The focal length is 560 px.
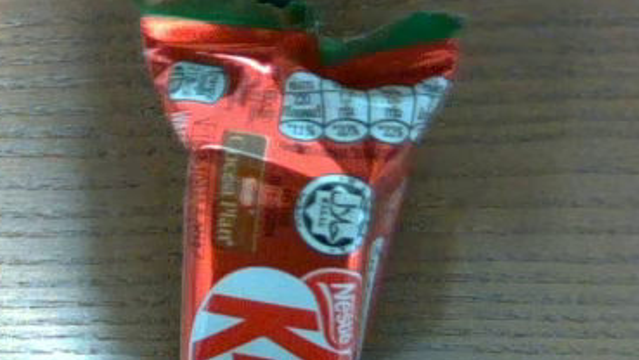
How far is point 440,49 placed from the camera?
0.219 ft

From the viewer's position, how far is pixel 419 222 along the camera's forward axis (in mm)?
87

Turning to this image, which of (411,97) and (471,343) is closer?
(411,97)

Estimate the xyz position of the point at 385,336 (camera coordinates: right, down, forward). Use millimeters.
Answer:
(10, 25, 92)

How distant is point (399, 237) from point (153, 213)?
0.038m

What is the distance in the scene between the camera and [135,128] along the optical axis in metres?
0.081

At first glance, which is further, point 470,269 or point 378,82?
point 470,269

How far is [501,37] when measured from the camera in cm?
8.0

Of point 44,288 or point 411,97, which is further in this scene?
point 44,288

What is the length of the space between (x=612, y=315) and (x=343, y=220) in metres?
0.052

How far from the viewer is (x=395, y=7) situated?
3.07 inches

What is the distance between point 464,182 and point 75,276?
0.204ft

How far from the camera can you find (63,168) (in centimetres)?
8.2

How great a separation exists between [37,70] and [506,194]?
7.0 cm

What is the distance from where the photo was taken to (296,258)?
0.223 feet

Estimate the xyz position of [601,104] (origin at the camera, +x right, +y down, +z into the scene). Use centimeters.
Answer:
(3.9, -1.0, 8.3)

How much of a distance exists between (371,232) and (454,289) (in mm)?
27

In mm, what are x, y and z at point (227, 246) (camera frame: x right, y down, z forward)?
(-11, 8, 68)

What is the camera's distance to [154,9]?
6.8cm

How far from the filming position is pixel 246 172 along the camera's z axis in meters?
0.066

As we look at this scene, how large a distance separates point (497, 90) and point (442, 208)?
1.8cm
